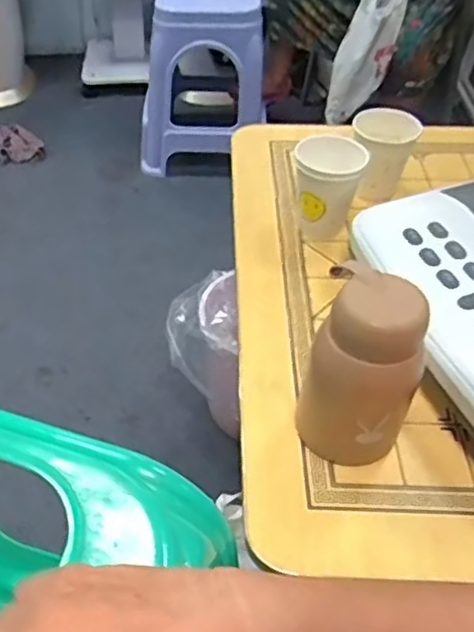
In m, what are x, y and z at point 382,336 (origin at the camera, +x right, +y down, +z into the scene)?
(0.088, 0.014, 0.408)

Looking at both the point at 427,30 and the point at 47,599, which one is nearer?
the point at 47,599

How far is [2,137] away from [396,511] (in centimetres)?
197.7

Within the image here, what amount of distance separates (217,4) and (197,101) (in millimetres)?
497

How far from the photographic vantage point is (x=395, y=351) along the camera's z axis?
0.415 metres

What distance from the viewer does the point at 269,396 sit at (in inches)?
20.68

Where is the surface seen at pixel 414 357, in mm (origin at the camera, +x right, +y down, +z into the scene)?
(112, 29, 423)

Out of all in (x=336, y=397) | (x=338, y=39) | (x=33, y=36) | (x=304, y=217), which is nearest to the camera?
(x=336, y=397)

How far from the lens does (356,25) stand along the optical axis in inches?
67.27

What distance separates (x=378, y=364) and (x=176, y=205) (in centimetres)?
156.4

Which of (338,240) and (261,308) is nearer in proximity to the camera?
(261,308)

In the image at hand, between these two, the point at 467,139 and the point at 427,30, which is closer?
the point at 467,139

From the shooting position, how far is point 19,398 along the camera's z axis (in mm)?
1423

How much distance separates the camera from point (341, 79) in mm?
1761

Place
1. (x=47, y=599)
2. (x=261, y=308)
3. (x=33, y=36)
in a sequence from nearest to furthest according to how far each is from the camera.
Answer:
(x=47, y=599) → (x=261, y=308) → (x=33, y=36)

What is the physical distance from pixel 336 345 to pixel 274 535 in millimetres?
139

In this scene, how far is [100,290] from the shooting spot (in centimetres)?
159.9

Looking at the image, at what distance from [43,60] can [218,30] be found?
1076mm

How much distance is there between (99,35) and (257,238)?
2.017 m

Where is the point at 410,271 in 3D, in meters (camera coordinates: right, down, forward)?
(0.143, -0.035, 0.563)

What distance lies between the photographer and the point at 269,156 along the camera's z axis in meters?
0.794

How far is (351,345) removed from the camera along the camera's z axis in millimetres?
416

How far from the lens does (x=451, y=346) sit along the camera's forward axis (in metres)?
0.497
